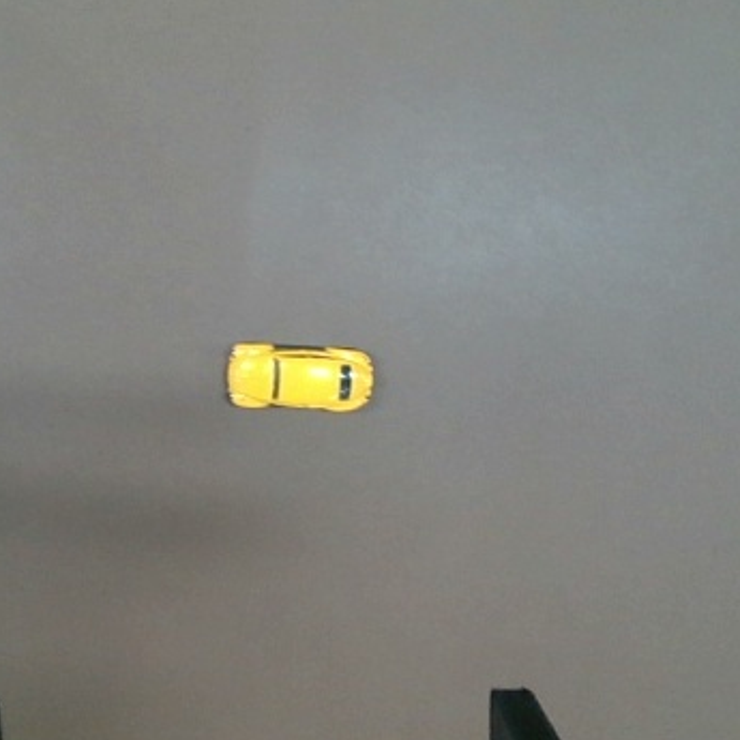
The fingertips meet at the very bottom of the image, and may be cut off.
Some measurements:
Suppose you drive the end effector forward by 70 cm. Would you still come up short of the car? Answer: No
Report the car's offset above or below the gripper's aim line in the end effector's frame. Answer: Up by 2.7 cm
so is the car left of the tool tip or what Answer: No
